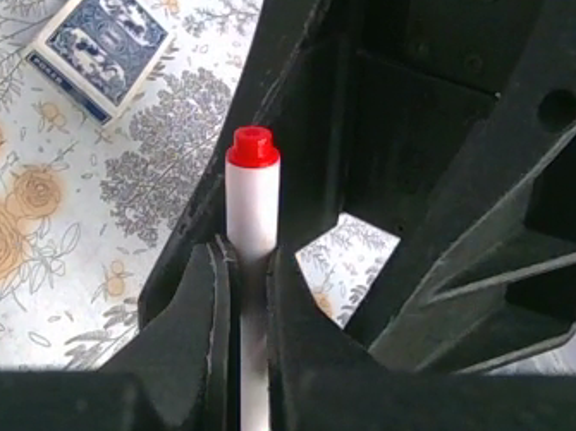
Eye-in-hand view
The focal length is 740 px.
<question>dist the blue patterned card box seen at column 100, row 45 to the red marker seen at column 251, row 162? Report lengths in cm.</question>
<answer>about 33.2 centimetres</answer>
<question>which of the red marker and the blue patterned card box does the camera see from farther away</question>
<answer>the blue patterned card box</answer>
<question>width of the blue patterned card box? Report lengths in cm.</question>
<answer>about 6.4 centimetres</answer>
